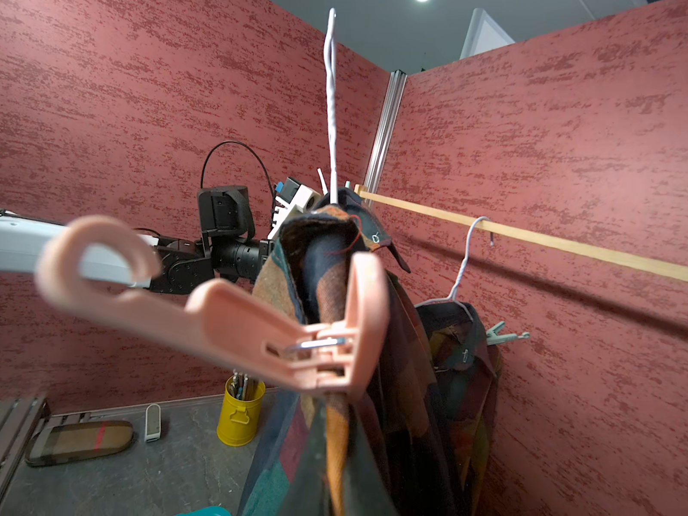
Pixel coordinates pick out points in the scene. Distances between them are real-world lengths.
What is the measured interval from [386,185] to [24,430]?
97.5 cm

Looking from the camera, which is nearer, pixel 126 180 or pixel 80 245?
pixel 80 245

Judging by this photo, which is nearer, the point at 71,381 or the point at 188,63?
the point at 188,63

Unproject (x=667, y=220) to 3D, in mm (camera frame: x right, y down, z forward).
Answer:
(420, -45, 395)

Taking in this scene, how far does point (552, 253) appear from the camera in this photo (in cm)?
49.7

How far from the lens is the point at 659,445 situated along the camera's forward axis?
385 mm

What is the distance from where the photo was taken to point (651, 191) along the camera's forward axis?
1.343 feet

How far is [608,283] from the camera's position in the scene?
0.438 m

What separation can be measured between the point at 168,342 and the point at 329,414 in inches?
1.71

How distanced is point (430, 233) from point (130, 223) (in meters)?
0.689

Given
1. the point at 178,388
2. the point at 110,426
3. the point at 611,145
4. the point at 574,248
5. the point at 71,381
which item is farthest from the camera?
the point at 178,388

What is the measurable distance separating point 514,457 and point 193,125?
877 millimetres

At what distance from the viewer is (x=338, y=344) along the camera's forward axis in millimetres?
84

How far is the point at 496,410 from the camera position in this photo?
54.8cm

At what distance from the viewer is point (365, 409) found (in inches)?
3.43

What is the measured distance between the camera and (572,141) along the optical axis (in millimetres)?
486

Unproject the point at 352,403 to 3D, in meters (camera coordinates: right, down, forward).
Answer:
(0.002, 0.038, 0.082)
